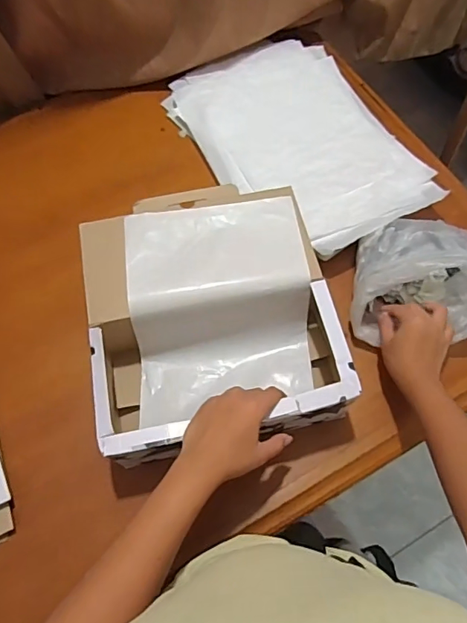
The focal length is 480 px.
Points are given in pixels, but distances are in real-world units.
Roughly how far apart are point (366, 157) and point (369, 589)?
652 millimetres

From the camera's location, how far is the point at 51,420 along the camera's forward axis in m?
0.606

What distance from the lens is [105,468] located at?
0.583 m

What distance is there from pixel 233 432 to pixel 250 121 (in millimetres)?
545

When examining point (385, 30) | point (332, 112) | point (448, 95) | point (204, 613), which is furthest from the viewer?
point (448, 95)

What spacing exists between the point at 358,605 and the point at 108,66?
86.8 centimetres

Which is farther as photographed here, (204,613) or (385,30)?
(385,30)

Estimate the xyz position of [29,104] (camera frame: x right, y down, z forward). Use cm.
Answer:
(-35.4, -35.9, 84.1)

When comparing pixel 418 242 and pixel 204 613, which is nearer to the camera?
pixel 204 613

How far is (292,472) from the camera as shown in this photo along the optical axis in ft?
1.903

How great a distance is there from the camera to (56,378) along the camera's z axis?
0.635 metres

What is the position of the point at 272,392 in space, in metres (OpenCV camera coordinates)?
(0.042, 0.087, 0.517)

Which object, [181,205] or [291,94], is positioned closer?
[181,205]

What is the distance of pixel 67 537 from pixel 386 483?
110.2cm

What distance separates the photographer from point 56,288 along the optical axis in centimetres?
70.0

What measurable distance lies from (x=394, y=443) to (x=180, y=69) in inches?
27.53

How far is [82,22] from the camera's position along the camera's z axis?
2.421ft

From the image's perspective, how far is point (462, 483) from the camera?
1.315 feet

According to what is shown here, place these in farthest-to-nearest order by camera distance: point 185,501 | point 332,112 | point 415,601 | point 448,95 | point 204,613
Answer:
point 448,95
point 332,112
point 185,501
point 204,613
point 415,601

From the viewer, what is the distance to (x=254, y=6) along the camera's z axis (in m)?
0.775

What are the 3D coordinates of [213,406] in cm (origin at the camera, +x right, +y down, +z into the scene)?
(-2.1, 9.8, 49.9)

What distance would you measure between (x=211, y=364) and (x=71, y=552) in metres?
0.268

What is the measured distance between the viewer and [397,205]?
0.682 meters
